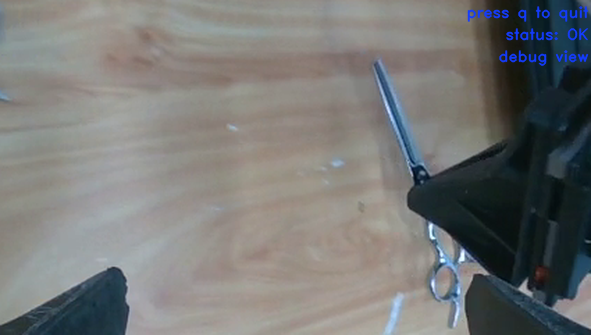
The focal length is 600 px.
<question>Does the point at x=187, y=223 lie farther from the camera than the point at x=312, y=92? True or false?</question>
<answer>false</answer>
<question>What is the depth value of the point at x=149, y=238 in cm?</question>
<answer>About 27.0 centimeters from the camera.</answer>
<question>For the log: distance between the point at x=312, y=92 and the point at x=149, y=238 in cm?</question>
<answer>I'd say 11.7 centimeters.</answer>
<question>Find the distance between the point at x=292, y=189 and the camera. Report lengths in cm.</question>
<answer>The depth is 31.9 centimeters.</answer>
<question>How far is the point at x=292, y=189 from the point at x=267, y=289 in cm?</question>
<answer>Around 5.4 centimeters.</answer>
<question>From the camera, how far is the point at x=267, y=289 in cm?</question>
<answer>Close to 31.0 centimeters.</answer>
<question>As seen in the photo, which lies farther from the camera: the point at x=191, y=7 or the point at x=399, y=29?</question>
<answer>The point at x=399, y=29 is further away.</answer>
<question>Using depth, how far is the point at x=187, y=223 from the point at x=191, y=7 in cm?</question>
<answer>About 9.9 centimeters, straight-line.</answer>
